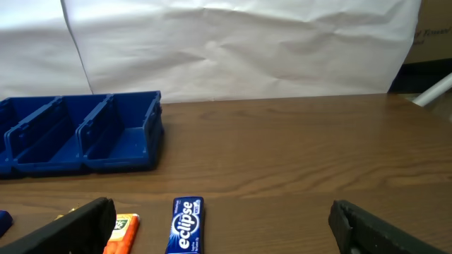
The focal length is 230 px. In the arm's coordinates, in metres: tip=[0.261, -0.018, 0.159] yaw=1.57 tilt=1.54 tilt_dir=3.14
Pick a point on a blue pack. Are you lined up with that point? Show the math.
Blue pack: pixel (186, 242)
Spot straight below the gripper: below the picture
Gap right in the picture ~ -0.046 m
Gap up in the picture ~ 0.077 m
Picture right, in the arm's axes = (cos(yaw), sin(yaw)) = (cos(1.57), sin(1.57)) = (0.001, 1.000)
Picture up, in the arm's axes = (-sin(yaw), cos(yaw)) = (-1.000, 0.001)
Move = gap right * picture right + gap up * picture up = -0.046 * (0.001, 1.000) + 0.077 * (-1.000, 0.001) = (-0.077, -0.046) m
Goal = tip + move = (0.261, -0.018) + (-0.077, -0.046) = (0.184, -0.064) m
Distance to move = sqrt((-0.077)**2 + (-0.046)**2) = 0.090 m
Lined up (within 0.02 m)? 0.090 >= 0.02, so no
